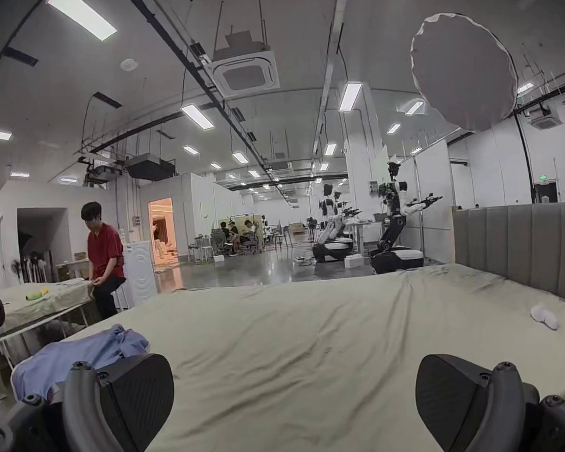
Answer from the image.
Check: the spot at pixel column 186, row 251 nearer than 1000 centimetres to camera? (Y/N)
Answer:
Y.
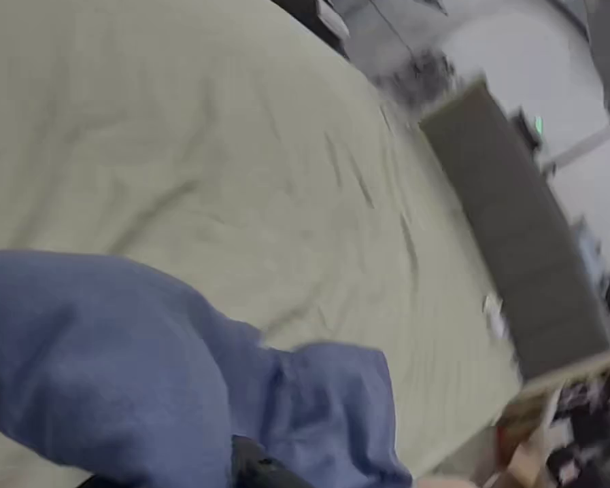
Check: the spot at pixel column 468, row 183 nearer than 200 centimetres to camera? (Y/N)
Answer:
Y.
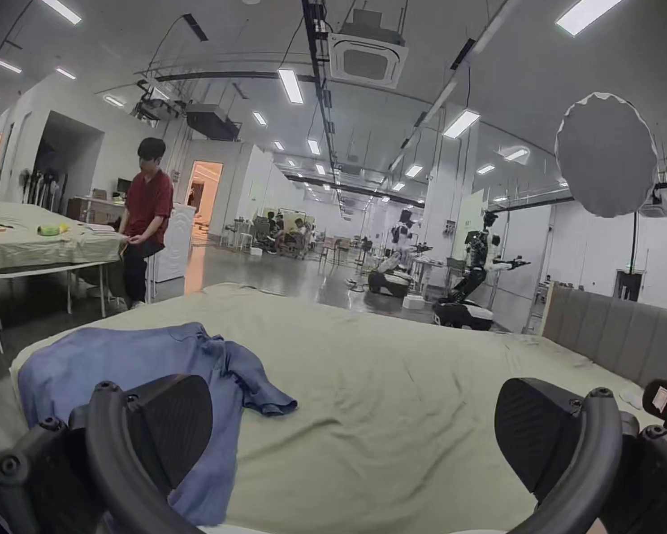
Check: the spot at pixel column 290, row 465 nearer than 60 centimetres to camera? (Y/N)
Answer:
Y.
